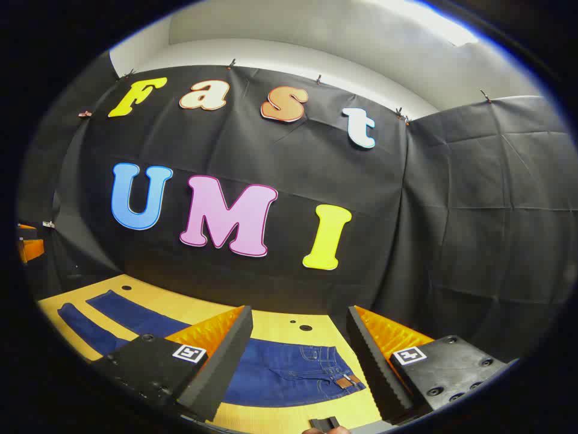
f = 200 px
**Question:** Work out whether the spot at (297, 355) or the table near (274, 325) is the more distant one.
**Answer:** the table near (274, 325)

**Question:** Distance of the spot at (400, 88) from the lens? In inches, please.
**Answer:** 51 inches

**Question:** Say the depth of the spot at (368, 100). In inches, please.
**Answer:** 35 inches

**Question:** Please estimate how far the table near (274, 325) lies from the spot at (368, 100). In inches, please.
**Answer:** 56 inches

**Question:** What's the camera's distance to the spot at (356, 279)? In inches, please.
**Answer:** 33 inches

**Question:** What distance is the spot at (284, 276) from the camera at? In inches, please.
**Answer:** 31 inches

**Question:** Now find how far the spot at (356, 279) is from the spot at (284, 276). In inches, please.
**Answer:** 14 inches

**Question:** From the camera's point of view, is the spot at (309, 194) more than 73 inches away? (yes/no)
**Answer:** no

